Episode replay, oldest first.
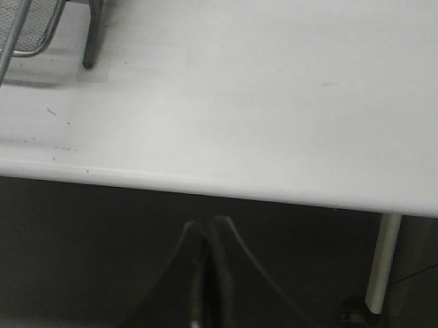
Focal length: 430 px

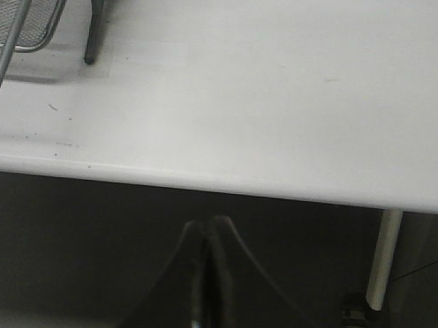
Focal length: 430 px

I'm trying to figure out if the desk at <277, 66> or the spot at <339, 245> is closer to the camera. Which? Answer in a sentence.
The desk at <277, 66> is the nearer one.
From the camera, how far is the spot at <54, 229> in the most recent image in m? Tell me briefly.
Around 1.086 m.
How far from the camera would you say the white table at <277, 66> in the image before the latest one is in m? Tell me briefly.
Roughly 0.449 m from the viewpoint.
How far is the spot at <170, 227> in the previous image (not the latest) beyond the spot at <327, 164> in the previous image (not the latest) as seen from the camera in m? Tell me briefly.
Roughly 0.697 m.
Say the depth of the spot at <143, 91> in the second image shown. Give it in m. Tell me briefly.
0.418 m, roughly.
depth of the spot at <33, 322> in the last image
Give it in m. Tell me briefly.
Estimated at 1.005 m.
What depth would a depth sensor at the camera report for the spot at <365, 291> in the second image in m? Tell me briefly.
1.084 m from the camera.
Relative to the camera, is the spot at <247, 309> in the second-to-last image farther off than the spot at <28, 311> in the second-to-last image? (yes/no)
No.
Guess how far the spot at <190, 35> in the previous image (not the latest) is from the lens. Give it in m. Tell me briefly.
0.457 m or so.
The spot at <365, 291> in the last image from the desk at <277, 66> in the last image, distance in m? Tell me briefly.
Looks like 0.808 m.
